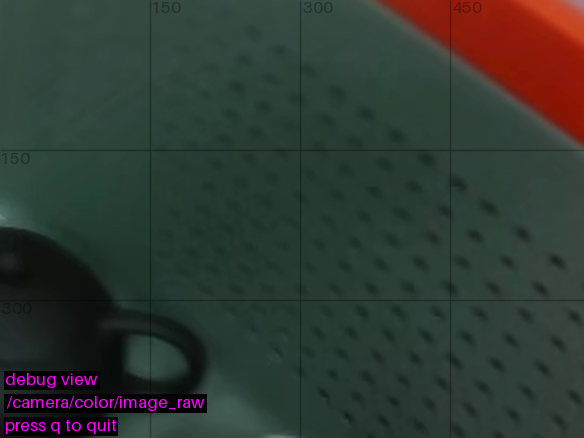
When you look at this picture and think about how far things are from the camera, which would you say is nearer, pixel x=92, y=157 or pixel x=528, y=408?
Pixel x=528, y=408
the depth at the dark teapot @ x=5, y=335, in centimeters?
35.4 centimeters
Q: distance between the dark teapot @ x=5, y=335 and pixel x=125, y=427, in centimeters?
6.1 centimeters
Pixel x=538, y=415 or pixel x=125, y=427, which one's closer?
Pixel x=538, y=415
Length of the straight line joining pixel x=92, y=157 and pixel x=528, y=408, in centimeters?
16.3 centimeters
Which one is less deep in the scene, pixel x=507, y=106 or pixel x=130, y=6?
Pixel x=507, y=106
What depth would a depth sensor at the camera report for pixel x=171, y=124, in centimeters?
37.3 centimeters
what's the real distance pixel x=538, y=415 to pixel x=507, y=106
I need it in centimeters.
8.6 centimeters
